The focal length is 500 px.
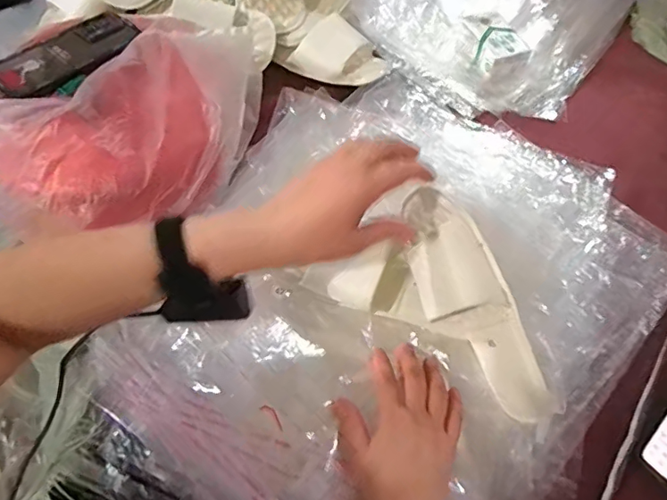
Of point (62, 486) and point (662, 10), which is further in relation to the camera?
point (662, 10)

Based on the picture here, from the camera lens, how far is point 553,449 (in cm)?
49.0

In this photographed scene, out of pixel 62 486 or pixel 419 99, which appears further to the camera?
pixel 419 99

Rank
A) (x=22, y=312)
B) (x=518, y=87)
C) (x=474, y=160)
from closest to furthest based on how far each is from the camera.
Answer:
(x=22, y=312), (x=474, y=160), (x=518, y=87)

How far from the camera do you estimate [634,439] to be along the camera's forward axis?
0.50 meters

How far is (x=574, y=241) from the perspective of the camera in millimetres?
597

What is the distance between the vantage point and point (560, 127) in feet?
2.37

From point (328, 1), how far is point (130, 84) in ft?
1.50

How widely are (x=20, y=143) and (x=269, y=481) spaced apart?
39.5 cm

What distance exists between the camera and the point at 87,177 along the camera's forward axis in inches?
19.83

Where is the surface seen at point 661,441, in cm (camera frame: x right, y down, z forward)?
(31.9, 18.5, 49.6)

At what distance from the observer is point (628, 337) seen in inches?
21.51

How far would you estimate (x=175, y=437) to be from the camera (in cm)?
47.0

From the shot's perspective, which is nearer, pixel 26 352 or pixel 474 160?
pixel 26 352

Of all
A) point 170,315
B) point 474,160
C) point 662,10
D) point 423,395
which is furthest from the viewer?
point 662,10

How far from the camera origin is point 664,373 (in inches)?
20.96

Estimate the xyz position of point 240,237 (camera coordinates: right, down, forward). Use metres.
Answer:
(-0.067, -0.010, 0.362)

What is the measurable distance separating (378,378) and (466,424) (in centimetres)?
9.8

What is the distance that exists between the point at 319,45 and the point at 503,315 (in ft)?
1.56

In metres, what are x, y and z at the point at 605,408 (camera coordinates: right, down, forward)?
(0.275, 0.159, 0.514)

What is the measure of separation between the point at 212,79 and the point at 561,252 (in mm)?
441

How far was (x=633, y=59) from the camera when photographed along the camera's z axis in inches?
31.73

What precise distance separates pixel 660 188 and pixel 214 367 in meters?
0.62
